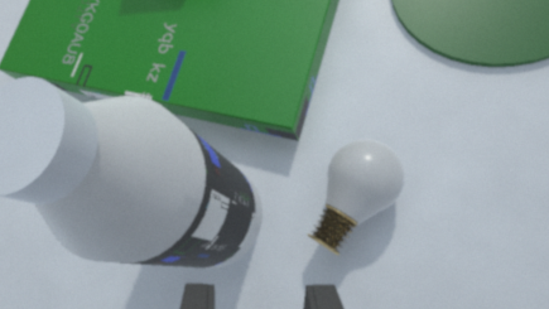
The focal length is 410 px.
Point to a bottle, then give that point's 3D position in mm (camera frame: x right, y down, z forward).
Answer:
[112, 177], at (-44, 6, 106)

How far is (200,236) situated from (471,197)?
0.415 ft

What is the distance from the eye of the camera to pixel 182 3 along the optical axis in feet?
0.786

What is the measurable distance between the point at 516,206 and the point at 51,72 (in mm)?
267

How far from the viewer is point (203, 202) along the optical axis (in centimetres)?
13.8

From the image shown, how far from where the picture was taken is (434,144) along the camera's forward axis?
8.16 inches

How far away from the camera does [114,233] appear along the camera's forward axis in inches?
4.48

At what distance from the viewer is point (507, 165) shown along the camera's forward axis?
0.198m

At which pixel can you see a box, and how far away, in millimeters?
(191, 18), 235 millimeters

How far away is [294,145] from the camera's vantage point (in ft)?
0.727

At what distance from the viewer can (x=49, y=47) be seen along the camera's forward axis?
254mm

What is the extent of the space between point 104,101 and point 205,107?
0.097 m

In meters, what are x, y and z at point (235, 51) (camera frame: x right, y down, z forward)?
(-0.022, -0.057, 0.222)

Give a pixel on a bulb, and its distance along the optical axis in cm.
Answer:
[357, 189], 17.8 cm

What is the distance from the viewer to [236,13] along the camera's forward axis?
0.229 metres

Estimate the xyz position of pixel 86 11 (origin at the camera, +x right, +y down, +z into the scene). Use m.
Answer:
(-0.125, -0.095, 0.256)
